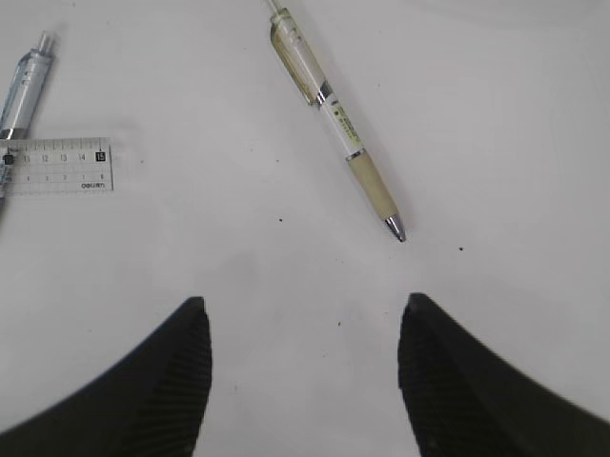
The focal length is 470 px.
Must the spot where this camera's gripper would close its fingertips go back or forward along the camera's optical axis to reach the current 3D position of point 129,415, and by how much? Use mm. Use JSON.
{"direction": "back", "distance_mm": 51}

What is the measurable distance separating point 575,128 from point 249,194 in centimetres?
17.9

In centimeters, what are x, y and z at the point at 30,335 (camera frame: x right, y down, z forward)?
(-16.0, 7.2, 27.4)

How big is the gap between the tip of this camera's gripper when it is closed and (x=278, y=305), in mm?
149

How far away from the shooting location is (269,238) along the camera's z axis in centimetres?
26.3

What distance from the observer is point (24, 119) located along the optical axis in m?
0.252

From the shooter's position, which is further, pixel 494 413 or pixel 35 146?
pixel 35 146

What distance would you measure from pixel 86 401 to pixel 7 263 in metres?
0.237

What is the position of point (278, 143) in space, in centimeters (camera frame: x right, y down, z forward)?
(-1.6, -3.7, 25.7)

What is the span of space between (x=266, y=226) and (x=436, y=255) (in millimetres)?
96

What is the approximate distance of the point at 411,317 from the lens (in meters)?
0.107

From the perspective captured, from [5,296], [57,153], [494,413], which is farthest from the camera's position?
[5,296]

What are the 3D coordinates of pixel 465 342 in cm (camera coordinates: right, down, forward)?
(3.1, 2.6, 9.2)

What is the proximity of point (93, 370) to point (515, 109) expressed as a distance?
27.9 centimetres

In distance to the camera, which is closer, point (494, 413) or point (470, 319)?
point (494, 413)

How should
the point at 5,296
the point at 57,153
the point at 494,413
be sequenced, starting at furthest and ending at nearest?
1. the point at 5,296
2. the point at 57,153
3. the point at 494,413

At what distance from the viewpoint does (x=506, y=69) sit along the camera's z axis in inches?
9.81

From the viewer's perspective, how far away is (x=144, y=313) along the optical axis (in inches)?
10.62

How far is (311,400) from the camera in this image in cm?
27.2

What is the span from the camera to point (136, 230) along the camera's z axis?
0.868 feet

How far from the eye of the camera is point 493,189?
0.256 m

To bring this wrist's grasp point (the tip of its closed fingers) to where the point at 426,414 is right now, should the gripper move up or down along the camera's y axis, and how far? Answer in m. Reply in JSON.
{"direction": "down", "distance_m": 0.017}

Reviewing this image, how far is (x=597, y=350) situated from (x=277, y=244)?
188mm

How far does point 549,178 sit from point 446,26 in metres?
0.099

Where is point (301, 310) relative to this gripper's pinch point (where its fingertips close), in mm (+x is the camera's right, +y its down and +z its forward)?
(-2, 32, 145)

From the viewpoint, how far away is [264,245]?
0.263 m
